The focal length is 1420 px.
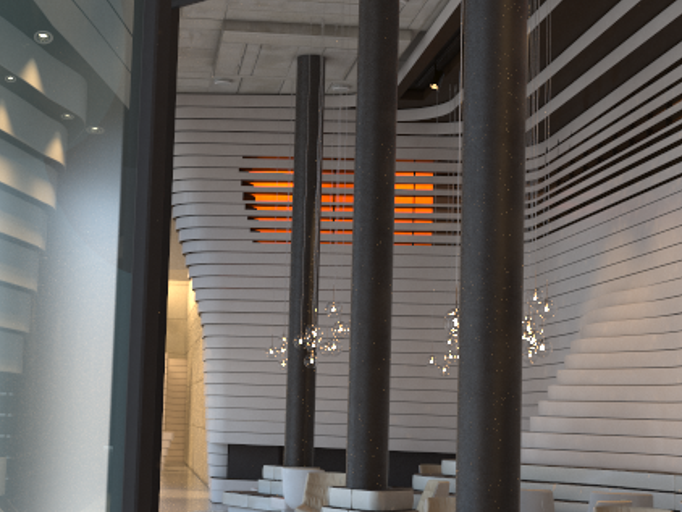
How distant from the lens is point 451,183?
2135 cm

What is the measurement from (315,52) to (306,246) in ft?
8.22

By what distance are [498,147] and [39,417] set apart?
709 centimetres

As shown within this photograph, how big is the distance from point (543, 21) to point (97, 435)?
14.8 metres

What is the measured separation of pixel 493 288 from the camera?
27.7 ft

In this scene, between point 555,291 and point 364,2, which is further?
point 555,291

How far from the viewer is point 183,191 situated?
21564mm

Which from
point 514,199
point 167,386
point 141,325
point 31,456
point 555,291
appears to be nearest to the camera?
point 31,456

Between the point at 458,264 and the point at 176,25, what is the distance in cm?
1717

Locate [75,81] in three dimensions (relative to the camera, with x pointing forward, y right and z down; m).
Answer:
(1.68, -0.32, -0.21)

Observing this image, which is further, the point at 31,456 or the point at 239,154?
the point at 239,154

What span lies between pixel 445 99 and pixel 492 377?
41.5 ft

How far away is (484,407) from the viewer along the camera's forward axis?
8.36m

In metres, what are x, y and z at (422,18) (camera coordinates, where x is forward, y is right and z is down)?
(17.27, 0.97, -2.85)

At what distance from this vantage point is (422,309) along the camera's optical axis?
21.1 m

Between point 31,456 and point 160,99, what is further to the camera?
point 160,99

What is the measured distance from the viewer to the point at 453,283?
2107cm

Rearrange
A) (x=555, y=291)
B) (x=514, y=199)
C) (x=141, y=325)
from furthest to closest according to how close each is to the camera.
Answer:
(x=555, y=291) → (x=514, y=199) → (x=141, y=325)

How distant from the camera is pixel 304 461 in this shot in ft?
58.8

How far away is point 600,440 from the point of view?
15.5 m

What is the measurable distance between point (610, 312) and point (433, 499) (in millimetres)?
6147

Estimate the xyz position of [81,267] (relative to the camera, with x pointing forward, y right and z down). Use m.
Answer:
(1.67, -0.31, 0.01)

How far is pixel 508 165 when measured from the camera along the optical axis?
853cm
